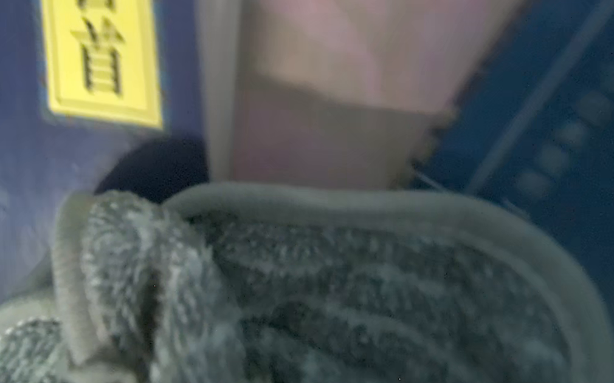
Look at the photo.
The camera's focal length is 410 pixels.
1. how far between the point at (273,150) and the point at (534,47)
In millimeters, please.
52
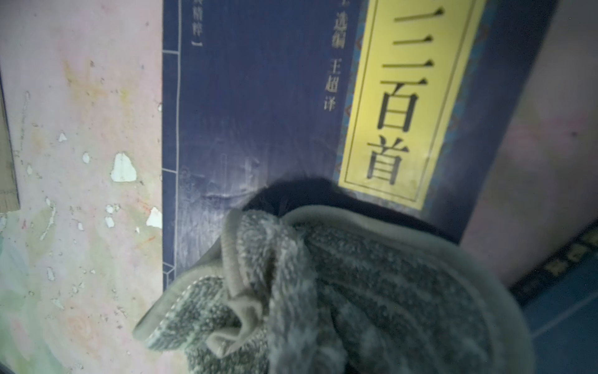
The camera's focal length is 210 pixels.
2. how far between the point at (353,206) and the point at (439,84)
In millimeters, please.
47
